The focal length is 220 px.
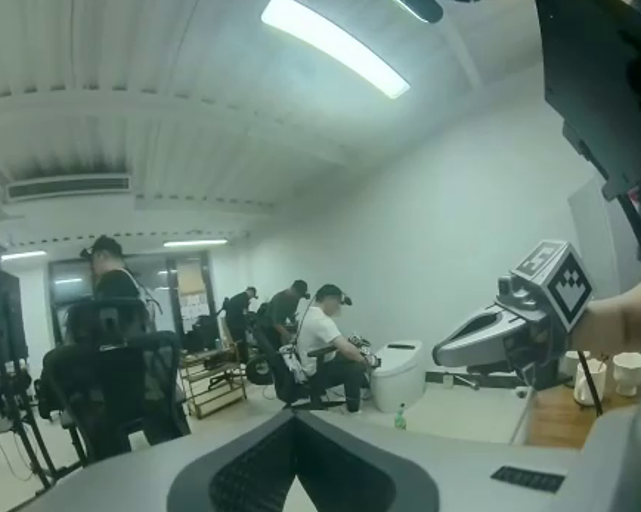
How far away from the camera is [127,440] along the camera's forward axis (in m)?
0.462

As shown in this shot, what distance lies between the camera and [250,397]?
7.410 feet

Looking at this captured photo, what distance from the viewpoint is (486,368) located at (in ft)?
0.618

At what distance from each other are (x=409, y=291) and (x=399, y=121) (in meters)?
1.913

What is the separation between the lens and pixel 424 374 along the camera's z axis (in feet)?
6.176

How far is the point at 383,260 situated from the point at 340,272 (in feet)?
2.229

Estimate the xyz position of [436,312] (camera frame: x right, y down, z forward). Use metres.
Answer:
(1.184, 0.534, 2.105)

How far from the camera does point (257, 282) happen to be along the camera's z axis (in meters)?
4.758

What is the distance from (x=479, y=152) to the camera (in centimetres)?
181.7

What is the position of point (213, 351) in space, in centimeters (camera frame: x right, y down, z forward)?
(-119.5, 105.7, 215.6)

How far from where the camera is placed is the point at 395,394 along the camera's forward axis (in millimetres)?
1641

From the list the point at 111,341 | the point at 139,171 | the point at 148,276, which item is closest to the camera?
the point at 111,341

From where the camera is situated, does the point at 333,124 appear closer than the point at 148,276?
Yes

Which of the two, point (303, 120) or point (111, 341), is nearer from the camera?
point (111, 341)

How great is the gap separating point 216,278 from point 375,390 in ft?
13.404

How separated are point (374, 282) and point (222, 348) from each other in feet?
6.488

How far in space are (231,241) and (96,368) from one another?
4.696 metres

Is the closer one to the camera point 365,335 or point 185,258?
point 365,335

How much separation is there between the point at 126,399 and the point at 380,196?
2795 mm

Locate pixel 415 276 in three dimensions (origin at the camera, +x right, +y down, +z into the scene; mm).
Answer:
(1005, 197, 2285)

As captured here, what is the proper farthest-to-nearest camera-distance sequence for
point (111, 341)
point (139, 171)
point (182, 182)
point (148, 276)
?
point (148, 276)
point (182, 182)
point (139, 171)
point (111, 341)

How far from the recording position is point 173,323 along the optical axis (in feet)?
12.904

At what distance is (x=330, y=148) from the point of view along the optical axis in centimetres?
269.1
